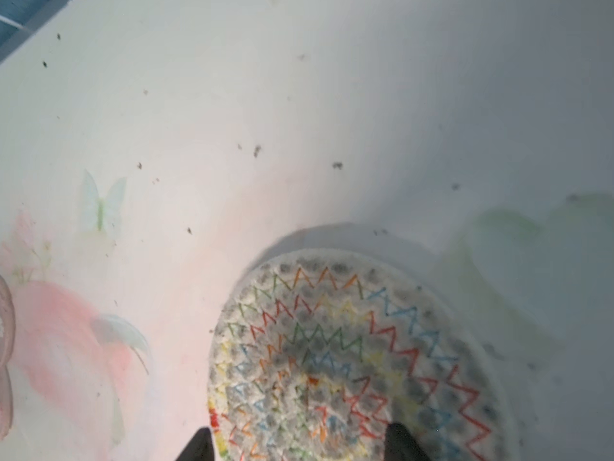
To get the tool pointing straight at the pale woven round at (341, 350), which way do I go and by how much? (in inches)
Answer:
Right by 0.6 inches, up by 0.7 inches.
For this image, determine the depth of the pale woven round. (in inches)
Answer:
4.0 inches.
